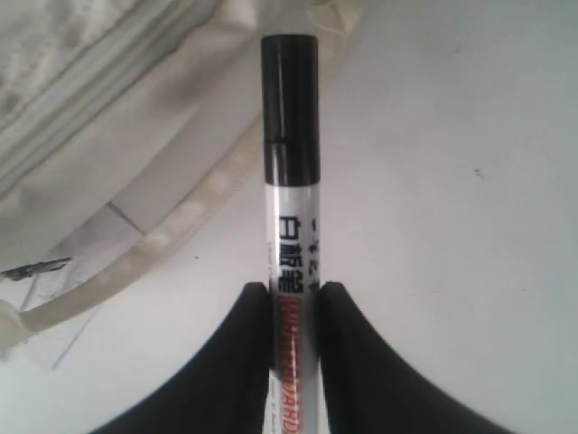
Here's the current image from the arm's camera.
(1) please estimate depth for the cream strap handle at (172, 230)
I need it in inches.
Solution: By my estimate, the cream strap handle at (172, 230) is 10.5 in from the camera.
(2) Estimate the real-world distance between the white marker at (290, 218) and the white table at (452, 182). I need it in inches.
Solution: Between the white marker at (290, 218) and the white table at (452, 182), the distance is 6.4 in.
(3) Depth difference? the spot at (356, 122) vs. the white marker at (290, 218). I need it in inches.
Solution: Along the optical axis, the spot at (356, 122) lies beyond the white marker at (290, 218) by 5.8 in.
(4) Is it the spot at (417, 375) or the flat paper tag at (95, 240) that's closer to the camera?
Solution: Of the spot at (417, 375) and the flat paper tag at (95, 240), the lower depth value goes to the spot at (417, 375).
